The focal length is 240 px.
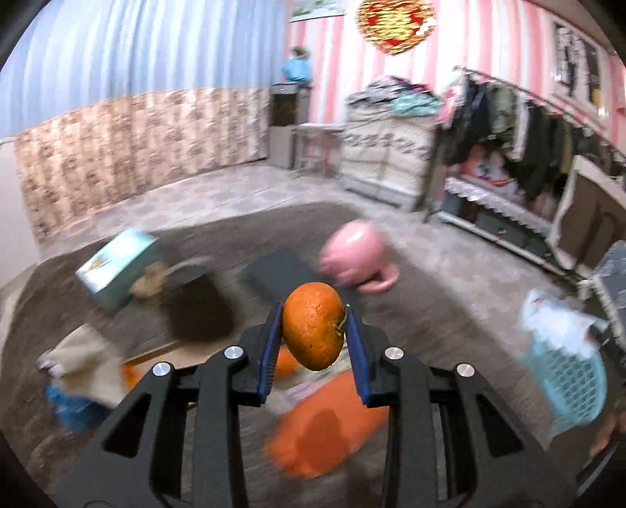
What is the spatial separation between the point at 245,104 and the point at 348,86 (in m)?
1.15

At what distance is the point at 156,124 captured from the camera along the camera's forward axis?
1657 millimetres

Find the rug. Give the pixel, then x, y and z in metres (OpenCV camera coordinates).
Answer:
[411,324], at (0.120, 0.093, 0.269)

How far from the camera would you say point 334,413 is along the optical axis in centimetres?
16.6

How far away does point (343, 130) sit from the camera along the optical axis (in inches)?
82.47

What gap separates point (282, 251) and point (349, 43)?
2.69m

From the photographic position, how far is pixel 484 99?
3.761 feet

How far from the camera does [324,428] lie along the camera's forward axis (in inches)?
6.12

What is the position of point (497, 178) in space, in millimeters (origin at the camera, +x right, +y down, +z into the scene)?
(1664, -636, 1645)

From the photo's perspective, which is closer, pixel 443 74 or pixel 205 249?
pixel 205 249

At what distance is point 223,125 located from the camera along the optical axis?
223.3 cm

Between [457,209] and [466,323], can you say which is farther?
[457,209]

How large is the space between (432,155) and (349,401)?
1961 mm

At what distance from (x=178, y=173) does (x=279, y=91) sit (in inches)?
56.10

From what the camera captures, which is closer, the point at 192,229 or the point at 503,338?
the point at 192,229

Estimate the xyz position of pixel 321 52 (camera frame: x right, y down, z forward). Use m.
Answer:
(0.100, -2.223, 2.064)

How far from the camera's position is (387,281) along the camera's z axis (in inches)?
12.39

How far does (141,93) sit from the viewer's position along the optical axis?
1.36 metres
